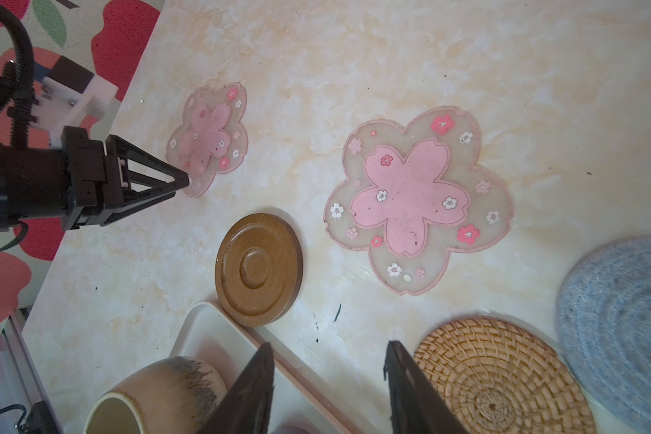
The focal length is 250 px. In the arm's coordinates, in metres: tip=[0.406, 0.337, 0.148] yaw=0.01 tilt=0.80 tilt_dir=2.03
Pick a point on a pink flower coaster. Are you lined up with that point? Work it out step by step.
Pink flower coaster: at (418, 205)
Going straight down, the gripper lands at: (389, 312)
Error right in the picture ≈ 0.032 m
Error up in the picture ≈ 0.083 m
Picture right, in the arm's axes = (cos(yaw), sin(yaw)) = (cos(0.01), sin(0.01)) = (1.000, 0.010)
Picture up, in the arm's axes = (-sin(yaw), cos(yaw)) = (-0.010, 1.000)
Move = error right × picture right + error up × picture up = 0.032 × (1.000, 0.010) + 0.083 × (-0.010, 1.000) = (0.031, 0.083) m
New position = tip + move = (0.406, 0.337) + (0.031, 0.083) = (0.437, 0.420) m
Distance to move = √(0.031² + 0.083²) = 0.089 m
Lined up (within 0.02 m)? 0.089 ≥ 0.02, so no
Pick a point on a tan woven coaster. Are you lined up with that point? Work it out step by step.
Tan woven coaster: at (498, 374)
Going straight down, the gripper lands at: (389, 312)
Error right in the picture ≈ 0.073 m
Error up in the picture ≈ -0.035 m
Picture right, in the arm's axes = (cos(yaw), sin(yaw)) = (cos(0.01), sin(0.01)) = (1.000, 0.010)
Picture up, in the arm's axes = (-sin(yaw), cos(yaw)) = (-0.010, 1.000)
Move = error right × picture right + error up × picture up = 0.073 × (1.000, 0.010) + (-0.035) × (-0.010, 1.000) = (0.073, -0.034) m
New position = tip + move = (0.406, 0.337) + (0.073, -0.034) = (0.479, 0.303) m
Distance to move = √(0.073² + (-0.034)²) = 0.081 m
Lined up (within 0.02 m)? 0.081 ≥ 0.02, so no
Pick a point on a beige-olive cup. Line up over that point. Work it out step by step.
Beige-olive cup: at (153, 411)
Going straight down, the gripper lands at: (389, 312)
Error right in the picture ≈ -0.168 m
Error up in the picture ≈ -0.065 m
Picture right, in the arm's axes = (cos(yaw), sin(yaw)) = (cos(0.01), sin(0.01)) = (1.000, 0.010)
Picture up, in the arm's axes = (-sin(yaw), cos(yaw)) = (-0.010, 1.000)
Move = error right × picture right + error up × picture up = -0.168 × (1.000, 0.010) + (-0.065) × (-0.010, 1.000) = (-0.167, -0.067) m
New position = tip + move = (0.406, 0.337) + (-0.167, -0.067) = (0.239, 0.270) m
Distance to move = √((-0.167)² + (-0.067)²) = 0.180 m
Lined up already (within 0.02 m)? 0.180 ≥ 0.02, so no
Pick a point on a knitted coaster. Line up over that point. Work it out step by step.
Knitted coaster: at (619, 304)
Going straight down, the gripper lands at: (389, 312)
Error right in the picture ≈ 0.143 m
Error up in the picture ≈ 0.011 m
Picture right, in the arm's axes = (cos(yaw), sin(yaw)) = (cos(0.01), sin(0.01)) = (1.000, 0.010)
Picture up, in the arm's axes = (-sin(yaw), cos(yaw)) = (-0.010, 1.000)
Move = error right × picture right + error up × picture up = 0.143 × (1.000, 0.010) + 0.011 × (-0.010, 1.000) = (0.143, 0.012) m
New position = tip + move = (0.406, 0.337) + (0.143, 0.012) = (0.549, 0.349) m
Distance to move = √(0.143² + 0.012²) = 0.144 m
Lined up already (within 0.02 m)? 0.144 ≥ 0.02, so no
